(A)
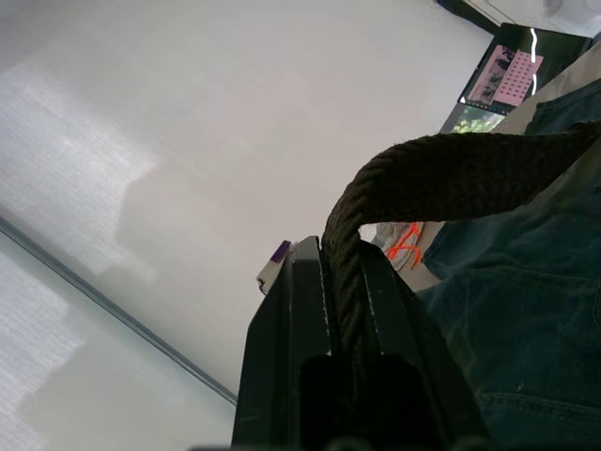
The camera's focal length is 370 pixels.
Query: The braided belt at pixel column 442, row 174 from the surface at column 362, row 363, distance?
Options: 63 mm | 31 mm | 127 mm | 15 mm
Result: 63 mm
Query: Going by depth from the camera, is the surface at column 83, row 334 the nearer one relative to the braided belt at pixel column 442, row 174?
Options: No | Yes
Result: No
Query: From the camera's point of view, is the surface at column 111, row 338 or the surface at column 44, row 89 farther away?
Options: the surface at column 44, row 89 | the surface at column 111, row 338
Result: the surface at column 44, row 89
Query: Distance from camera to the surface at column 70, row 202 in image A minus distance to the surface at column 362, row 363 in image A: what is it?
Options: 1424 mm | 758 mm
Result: 758 mm
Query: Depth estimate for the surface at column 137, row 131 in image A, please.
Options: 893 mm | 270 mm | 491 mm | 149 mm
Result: 893 mm
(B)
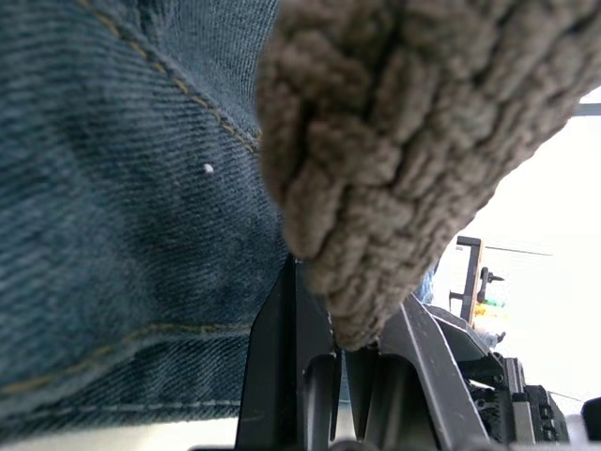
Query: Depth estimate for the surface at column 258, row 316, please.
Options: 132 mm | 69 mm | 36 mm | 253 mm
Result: 69 mm
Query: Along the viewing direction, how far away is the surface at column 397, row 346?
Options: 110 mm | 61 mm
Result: 61 mm
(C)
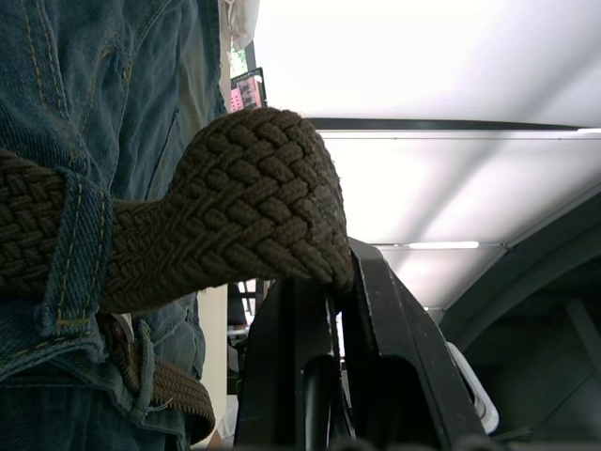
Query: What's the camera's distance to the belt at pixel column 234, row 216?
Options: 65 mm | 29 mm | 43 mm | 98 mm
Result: 65 mm
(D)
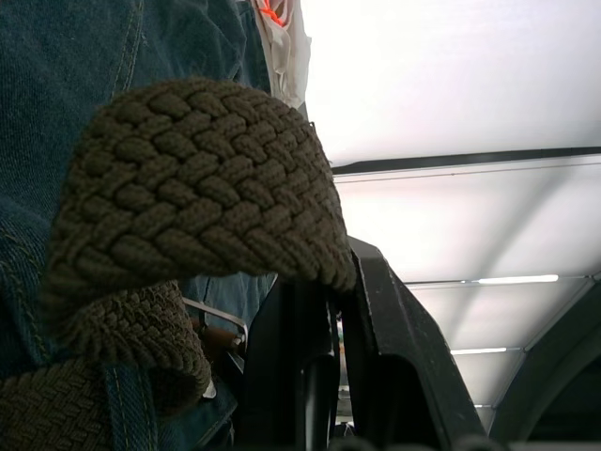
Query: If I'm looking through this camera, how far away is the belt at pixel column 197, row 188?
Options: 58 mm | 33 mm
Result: 58 mm
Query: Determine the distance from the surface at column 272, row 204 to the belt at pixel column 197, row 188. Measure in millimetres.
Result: 12 mm
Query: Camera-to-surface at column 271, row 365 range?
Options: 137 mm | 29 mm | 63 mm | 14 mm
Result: 63 mm
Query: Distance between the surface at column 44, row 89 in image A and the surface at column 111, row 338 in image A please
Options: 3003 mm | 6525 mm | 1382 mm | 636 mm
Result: 636 mm
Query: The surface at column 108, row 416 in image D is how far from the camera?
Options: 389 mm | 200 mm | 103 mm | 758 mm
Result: 103 mm
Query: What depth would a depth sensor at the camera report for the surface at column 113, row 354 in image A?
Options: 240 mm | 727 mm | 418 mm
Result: 727 mm
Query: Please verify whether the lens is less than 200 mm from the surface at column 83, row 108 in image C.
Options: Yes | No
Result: Yes
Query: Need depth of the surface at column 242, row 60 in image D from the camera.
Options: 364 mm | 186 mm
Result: 364 mm
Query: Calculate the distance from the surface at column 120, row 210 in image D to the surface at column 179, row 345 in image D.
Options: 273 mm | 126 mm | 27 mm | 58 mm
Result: 58 mm
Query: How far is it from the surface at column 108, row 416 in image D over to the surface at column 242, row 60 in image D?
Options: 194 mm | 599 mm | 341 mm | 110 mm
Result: 341 mm
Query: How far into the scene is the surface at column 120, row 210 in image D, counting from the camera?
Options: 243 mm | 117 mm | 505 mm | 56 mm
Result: 56 mm
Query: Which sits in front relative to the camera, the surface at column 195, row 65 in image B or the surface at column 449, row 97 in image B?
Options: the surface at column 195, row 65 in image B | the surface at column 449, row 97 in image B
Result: the surface at column 449, row 97 in image B
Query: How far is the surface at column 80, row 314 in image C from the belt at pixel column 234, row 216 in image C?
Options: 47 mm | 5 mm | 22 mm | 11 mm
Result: 47 mm
